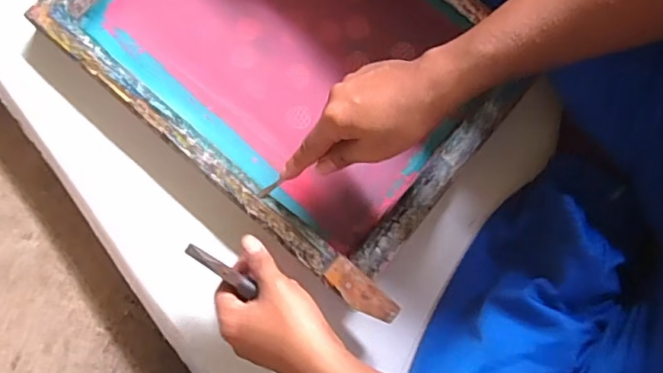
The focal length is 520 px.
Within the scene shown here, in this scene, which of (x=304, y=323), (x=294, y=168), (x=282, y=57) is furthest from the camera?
(x=282, y=57)

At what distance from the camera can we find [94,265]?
60.4 cm

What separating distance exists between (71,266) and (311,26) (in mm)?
398

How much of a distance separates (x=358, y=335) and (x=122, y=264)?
10.14 inches

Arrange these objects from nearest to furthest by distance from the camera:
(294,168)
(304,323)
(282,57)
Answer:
(304,323), (294,168), (282,57)

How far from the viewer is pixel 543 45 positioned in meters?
0.40

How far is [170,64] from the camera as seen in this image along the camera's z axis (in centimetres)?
56.2

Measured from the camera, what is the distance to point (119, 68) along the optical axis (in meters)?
0.52

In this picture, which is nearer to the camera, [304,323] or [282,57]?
[304,323]

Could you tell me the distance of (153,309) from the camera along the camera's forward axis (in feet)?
1.78

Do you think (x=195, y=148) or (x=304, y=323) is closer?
(x=304, y=323)

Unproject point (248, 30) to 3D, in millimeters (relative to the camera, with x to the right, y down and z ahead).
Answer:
(-95, -178, 573)

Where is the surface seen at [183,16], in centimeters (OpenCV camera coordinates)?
(-17.0, -19.5, 56.7)

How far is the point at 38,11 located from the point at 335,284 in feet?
1.37

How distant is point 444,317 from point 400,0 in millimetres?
352

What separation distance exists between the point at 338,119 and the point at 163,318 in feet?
0.93

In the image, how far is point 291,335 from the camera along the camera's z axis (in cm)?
43.1

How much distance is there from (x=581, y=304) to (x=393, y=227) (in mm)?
172

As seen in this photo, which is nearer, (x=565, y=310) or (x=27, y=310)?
(x=565, y=310)

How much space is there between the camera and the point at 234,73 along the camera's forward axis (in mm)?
572

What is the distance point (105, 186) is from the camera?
0.55 metres

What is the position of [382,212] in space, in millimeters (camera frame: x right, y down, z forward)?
(53, 27, 579)

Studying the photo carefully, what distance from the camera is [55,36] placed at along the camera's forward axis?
20.30 inches
